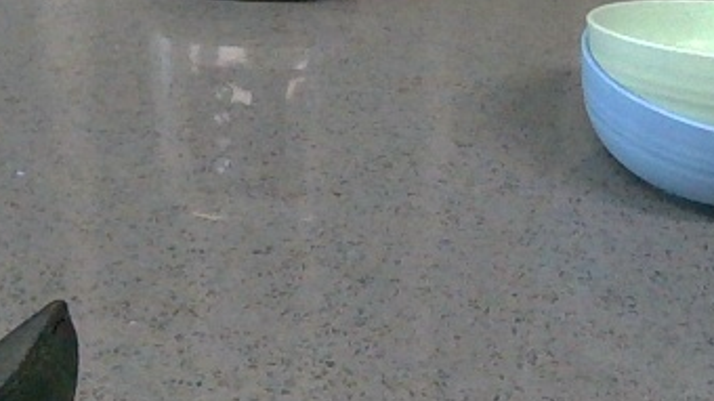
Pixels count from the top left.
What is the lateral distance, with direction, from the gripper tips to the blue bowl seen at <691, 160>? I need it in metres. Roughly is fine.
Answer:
right by 0.14
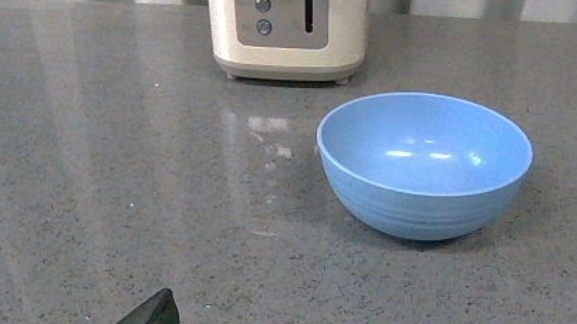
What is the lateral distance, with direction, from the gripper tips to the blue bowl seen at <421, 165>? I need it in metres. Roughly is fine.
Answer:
right by 0.04
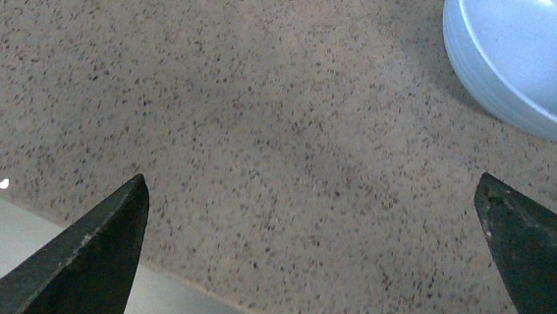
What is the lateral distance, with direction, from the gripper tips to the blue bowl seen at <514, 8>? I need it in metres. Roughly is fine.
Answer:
right by 0.15
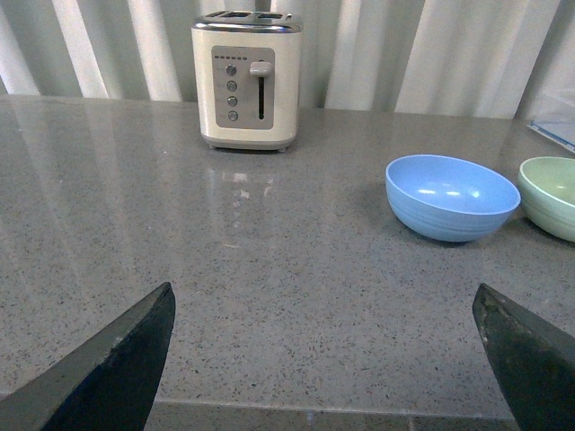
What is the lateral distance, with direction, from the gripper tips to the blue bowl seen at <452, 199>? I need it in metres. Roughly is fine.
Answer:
right by 0.19
